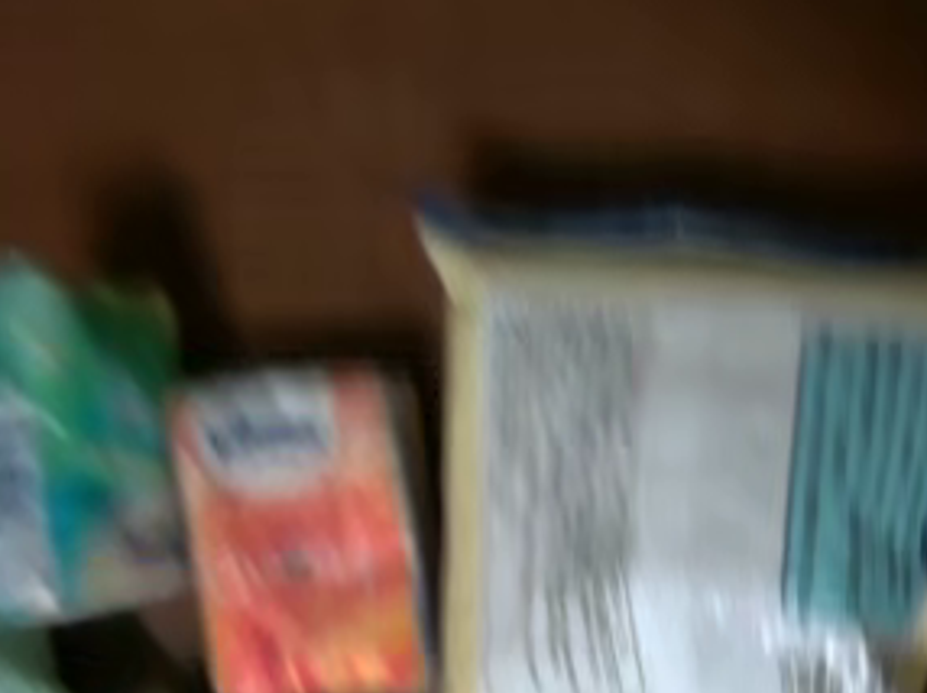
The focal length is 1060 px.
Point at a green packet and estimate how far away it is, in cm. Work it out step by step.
Pixel: (59, 351)
Opposite edges: (45, 274), (99, 613)
Span in pixels = √((99 - 45)² + (613 - 274)²) = 343 px
Actual span ≈ 7.3 cm
Depth = focal length × actual span / span in pixels = 1060 × 7.3 / 343 = 22.6 cm
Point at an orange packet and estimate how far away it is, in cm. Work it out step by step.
Pixel: (290, 445)
Opposite edges: (191, 546), (411, 534)
Span in pixels = √((411 - 191)² + (546 - 534)²) = 220 px
Actual span ≈ 5.1 cm
Depth = focal length × actual span / span in pixels = 1060 × 5.1 / 220 = 24.6 cm
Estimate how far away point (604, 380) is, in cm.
20.6
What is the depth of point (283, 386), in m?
0.240
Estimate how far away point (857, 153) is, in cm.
24.2
